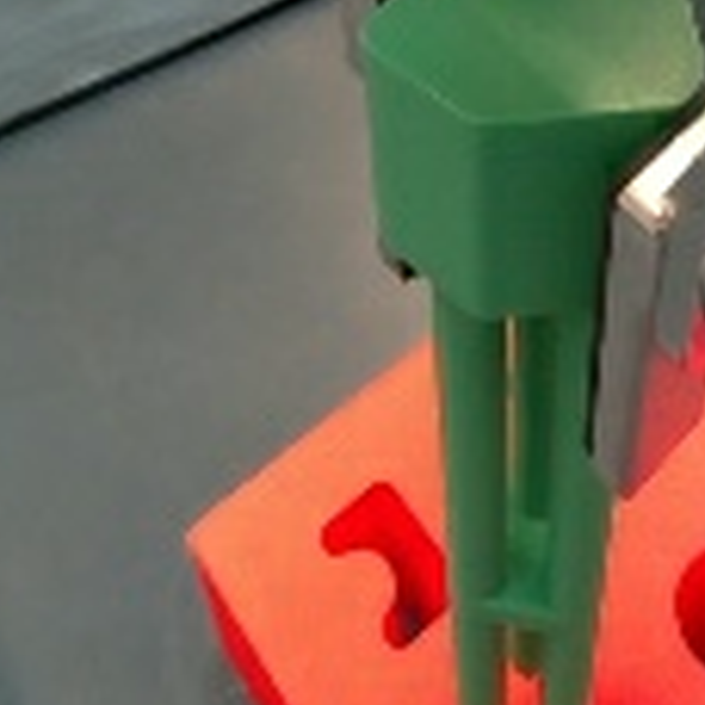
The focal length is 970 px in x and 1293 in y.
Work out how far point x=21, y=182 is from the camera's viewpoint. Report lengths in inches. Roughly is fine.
Depth: 19in.
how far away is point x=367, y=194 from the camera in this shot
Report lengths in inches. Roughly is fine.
Roughly 18in from the viewpoint.
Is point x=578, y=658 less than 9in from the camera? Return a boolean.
True
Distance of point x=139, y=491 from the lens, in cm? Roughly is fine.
37cm from the camera.
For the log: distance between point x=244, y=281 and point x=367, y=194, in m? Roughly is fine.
Just about 0.06m.
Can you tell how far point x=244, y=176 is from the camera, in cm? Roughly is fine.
Maybe 46cm.
